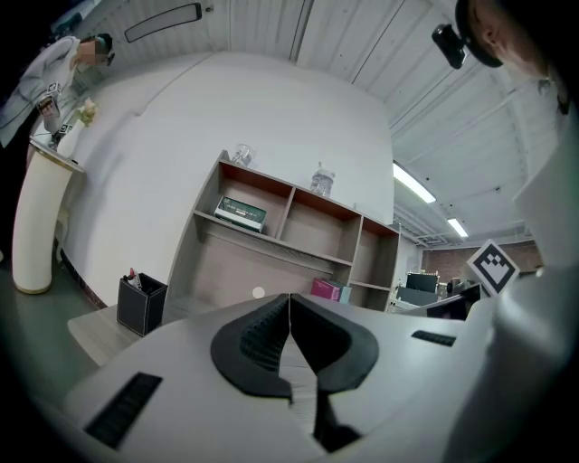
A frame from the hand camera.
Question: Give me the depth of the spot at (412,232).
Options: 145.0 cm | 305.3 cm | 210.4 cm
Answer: 305.3 cm

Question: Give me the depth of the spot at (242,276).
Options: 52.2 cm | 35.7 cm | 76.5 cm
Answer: 52.2 cm

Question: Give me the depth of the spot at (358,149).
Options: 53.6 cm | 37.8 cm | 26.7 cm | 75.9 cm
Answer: 75.9 cm

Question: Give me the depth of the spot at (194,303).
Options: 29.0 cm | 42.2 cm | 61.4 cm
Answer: 42.2 cm

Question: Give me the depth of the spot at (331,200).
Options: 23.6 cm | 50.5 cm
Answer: 50.5 cm

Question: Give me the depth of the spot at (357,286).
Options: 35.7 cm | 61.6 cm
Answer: 61.6 cm

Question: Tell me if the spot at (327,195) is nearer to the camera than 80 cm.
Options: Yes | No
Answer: Yes

